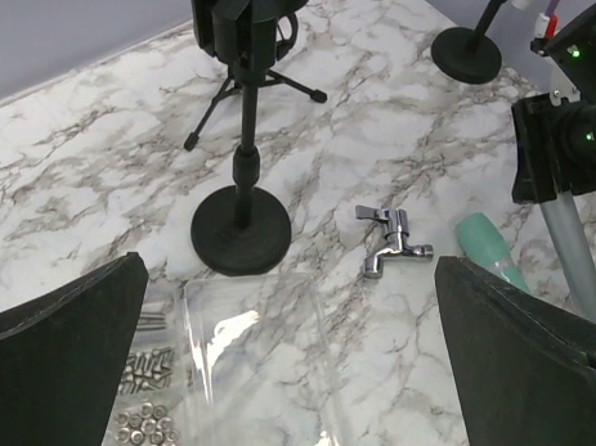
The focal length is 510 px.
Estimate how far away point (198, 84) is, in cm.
66.3
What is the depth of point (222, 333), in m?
0.502
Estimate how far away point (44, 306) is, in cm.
10.3
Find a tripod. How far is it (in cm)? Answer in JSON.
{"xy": [227, 90], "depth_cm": 64.6}
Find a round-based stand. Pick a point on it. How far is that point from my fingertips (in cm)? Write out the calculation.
Where the fingertips would meet: at (293, 270), depth ≈ 14.9 cm
Round-based stand: at (232, 251), depth ≈ 53.5 cm
Forward = object depth - fingertip depth = 53.5 - 14.9 = 38.6 cm
Right of the fingertips ≈ -8.1 cm
Down from the fingertips ≈ 2.9 cm
Total distance = √(forward² + right² + down²) = √(38.6² + (-8.1)² + 2.9²) = 39.5 cm
